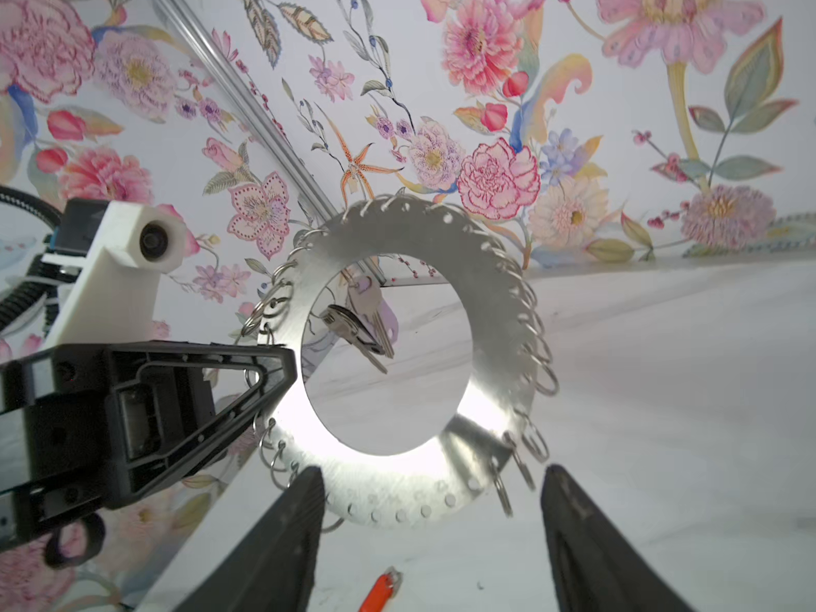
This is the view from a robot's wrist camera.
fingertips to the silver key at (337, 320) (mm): 115
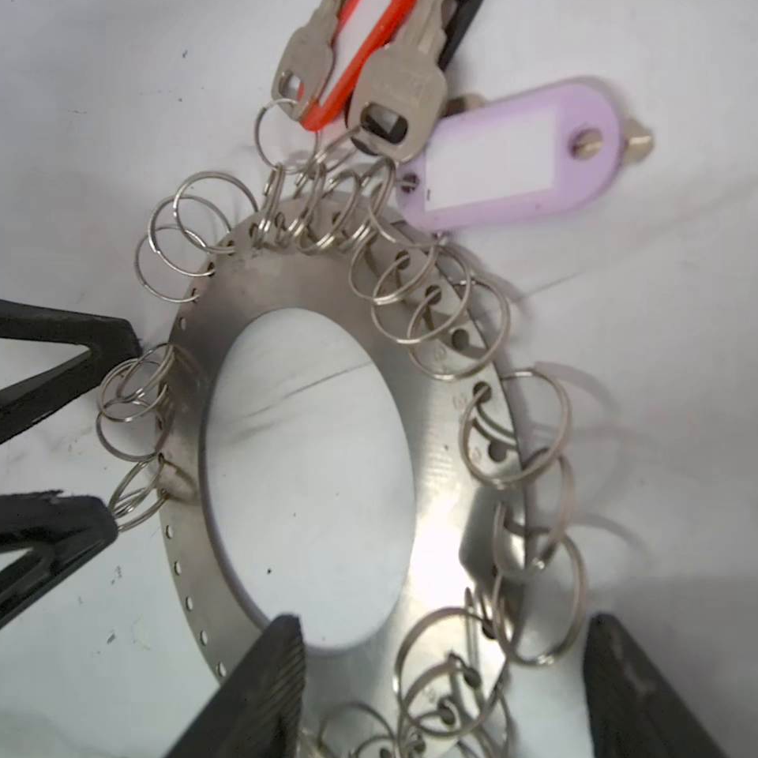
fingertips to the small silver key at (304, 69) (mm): 133
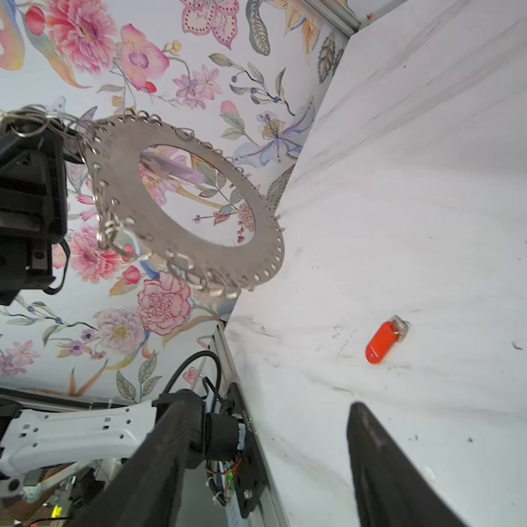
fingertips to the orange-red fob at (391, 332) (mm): 253
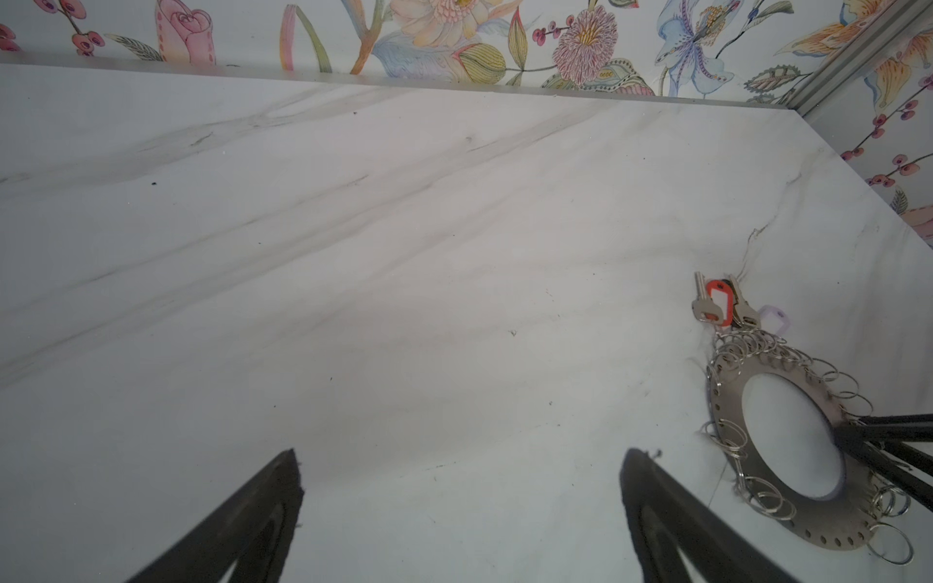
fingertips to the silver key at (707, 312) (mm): 307
